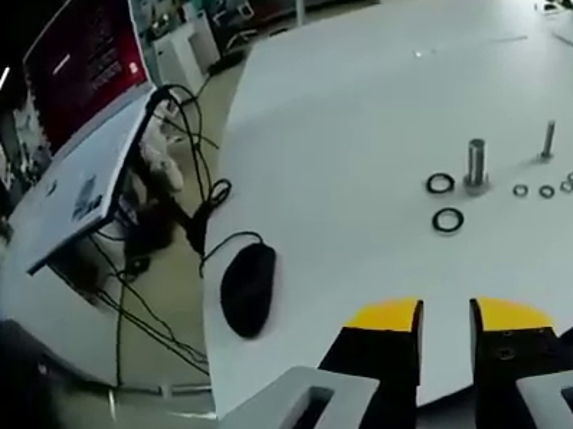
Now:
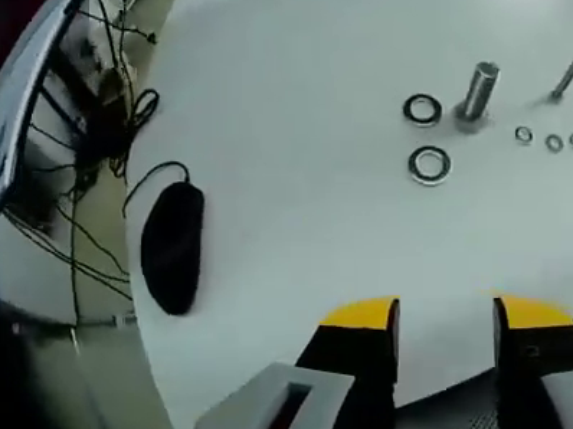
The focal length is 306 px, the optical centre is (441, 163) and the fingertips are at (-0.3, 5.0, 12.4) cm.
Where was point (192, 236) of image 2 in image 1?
[265, 279]
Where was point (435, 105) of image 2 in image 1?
[449, 180]
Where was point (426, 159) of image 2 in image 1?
[445, 217]
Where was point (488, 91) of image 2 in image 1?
[481, 160]
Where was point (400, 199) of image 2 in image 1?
[426, 248]
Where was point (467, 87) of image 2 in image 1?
[467, 160]
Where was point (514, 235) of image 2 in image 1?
[519, 264]
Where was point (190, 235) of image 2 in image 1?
[264, 278]
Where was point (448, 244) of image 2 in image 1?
[465, 275]
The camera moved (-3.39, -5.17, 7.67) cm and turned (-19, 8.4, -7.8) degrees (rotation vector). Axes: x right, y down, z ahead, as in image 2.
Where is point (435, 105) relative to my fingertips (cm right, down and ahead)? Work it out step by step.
Same point in image 1: (449, 180)
Lens distortion: small
Without the rotation = (449, 180) rotated by (19, -8.4, 7.8) degrees = (408, 74)
Disparity in y = 74 − 105 = -31 px
Pixels from centre = 74 − 163 = -89 px
Depth = (focal length × move down − pixels from centre × move ahead) ÷ disparity = (306 × (-5.17) − (-89) × 7.67) ÷ (-31) = (-1582.02 − (-682.63)) ÷ (-31) = -899.39 ÷ (-31) = 29.0 cm
Right of the camera = (x − centre x) × depth ÷ focal length = (435 − 441) × 29.0 ÷ 306 = -0.6 cm
Down from the camera = (y − centre y) × depth ÷ focal length = (105 − 163) × 29.0 ÷ 306 = -5.5 cm
Offset = (right, down, depth) − fingertips = (-0.6, -5.5, 29.0) − (-0.3, 5.0, 12.4) = (-0.3, -10.5, 16.6) cm
Is that point where the fingertips would close? no
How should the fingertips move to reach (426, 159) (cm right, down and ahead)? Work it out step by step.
Same point in image 1: (445, 217)
Lens distortion: small
Without the rotation = (445, 217) rotated by (19, -8.4, 7.8) degrees = (399, 112)
Disparity in y = 112 − 159 = -47 px
Pixels from centre = 112 − 163 = -51 px
Depth = (focal length × move down − pixels from centre × move ahead) ÷ disparity = (306 × (-5.17) − (-51) × 7.67) ÷ (-47) = (-1582.02 − (-391.17)) ÷ (-47) = -1190.85 ÷ (-47) = 25.3 cm
Right of the camera = (x − centre x) × depth ÷ focal length = (426 − 441) × 25.3 ÷ 306 = -1.2 cm
Down from the camera = (y − centre y) × depth ÷ focal length = (159 − 163) × 25.3 ÷ 306 = -0.3 cm
Offset = (right, down, depth) − fingertips = (-1.2, -0.3, 25.3) − (-0.3, 5.0, 12.4) = (-0.9, -5.3, 12.9) cm
Is that point where the fingertips would close? no
